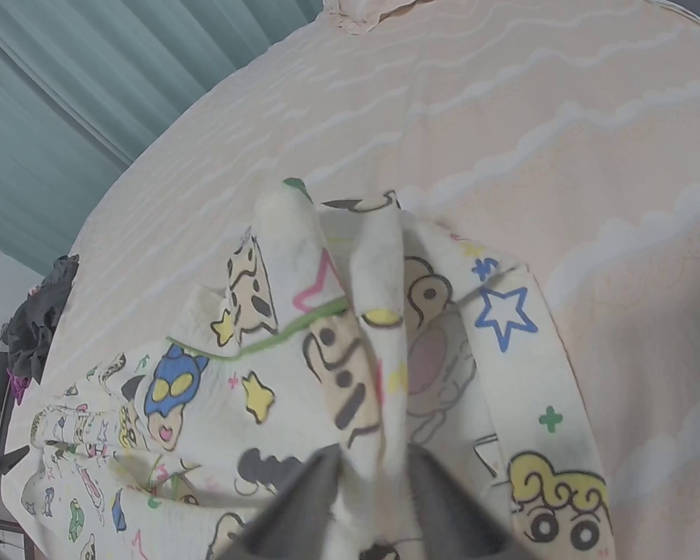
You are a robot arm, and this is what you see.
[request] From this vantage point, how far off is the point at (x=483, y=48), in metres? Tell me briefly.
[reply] Roughly 0.213 metres from the viewpoint.
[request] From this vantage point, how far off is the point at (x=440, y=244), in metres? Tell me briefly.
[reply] Roughly 0.113 metres from the viewpoint.
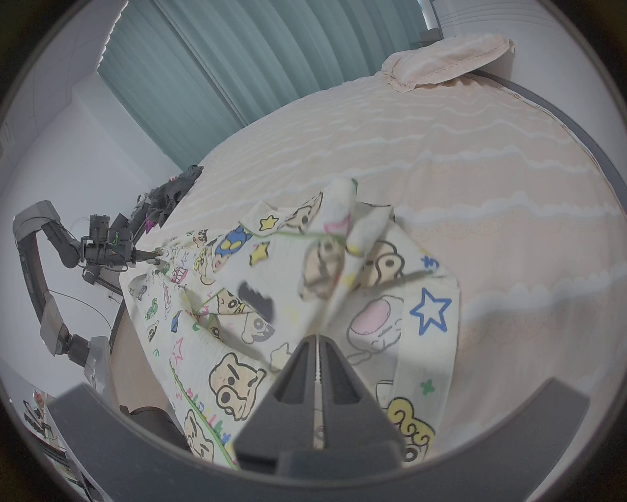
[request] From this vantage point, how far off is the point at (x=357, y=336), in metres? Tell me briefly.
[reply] Roughly 0.099 metres from the viewpoint.
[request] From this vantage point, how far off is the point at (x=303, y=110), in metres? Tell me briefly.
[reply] Roughly 0.566 metres from the viewpoint.
